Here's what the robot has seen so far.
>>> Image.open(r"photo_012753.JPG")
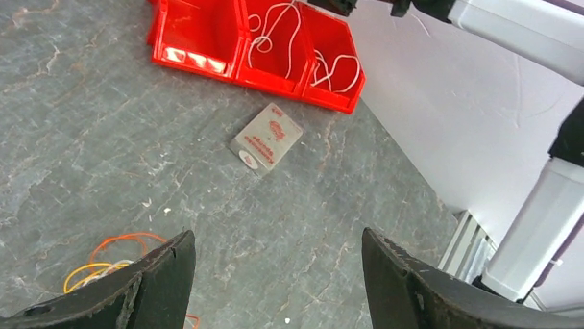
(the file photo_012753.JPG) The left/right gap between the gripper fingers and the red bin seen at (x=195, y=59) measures 12cm left.
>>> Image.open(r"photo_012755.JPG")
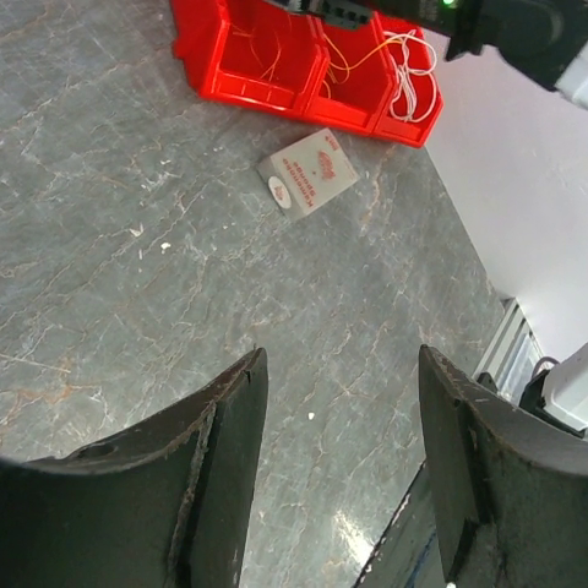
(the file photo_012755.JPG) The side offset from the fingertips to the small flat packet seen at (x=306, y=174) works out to 4cm left.
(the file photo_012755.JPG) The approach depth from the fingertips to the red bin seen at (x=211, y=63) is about 33cm.
